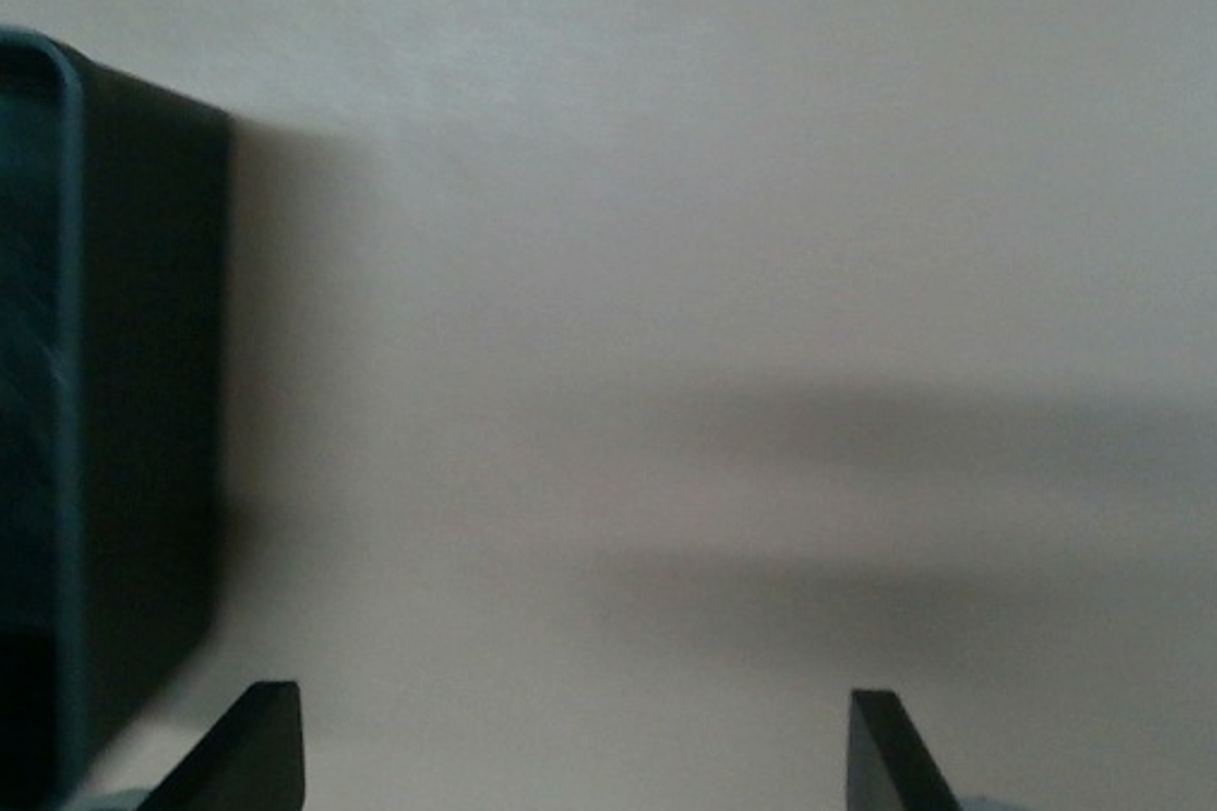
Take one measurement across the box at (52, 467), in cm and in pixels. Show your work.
Actual size ≈ 23.0 cm
Opposite edges: (52, 41), (52, 807)
Size in the image = 807 - 41 = 766 px
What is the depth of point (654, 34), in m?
0.327
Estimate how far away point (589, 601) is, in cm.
36.2
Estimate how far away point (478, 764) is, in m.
0.376
